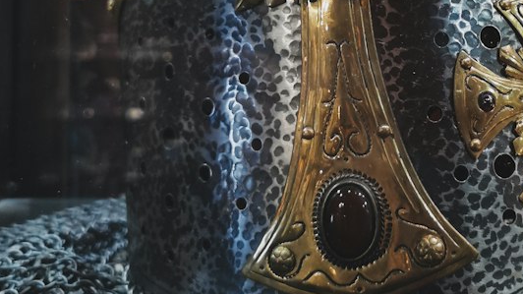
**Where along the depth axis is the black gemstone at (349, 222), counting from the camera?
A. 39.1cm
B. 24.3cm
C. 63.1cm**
C

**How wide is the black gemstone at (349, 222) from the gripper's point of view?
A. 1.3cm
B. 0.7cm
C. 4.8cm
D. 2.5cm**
D

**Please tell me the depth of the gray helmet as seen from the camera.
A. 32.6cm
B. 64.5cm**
B

